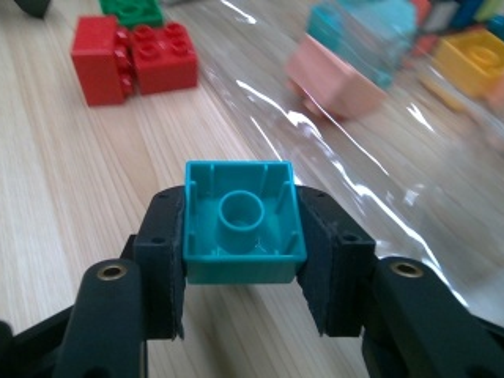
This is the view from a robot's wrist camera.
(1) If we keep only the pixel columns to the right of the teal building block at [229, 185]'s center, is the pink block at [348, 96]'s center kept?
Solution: yes
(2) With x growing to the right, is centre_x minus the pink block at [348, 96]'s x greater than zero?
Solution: no
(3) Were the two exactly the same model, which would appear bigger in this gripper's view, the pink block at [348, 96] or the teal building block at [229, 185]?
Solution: the teal building block
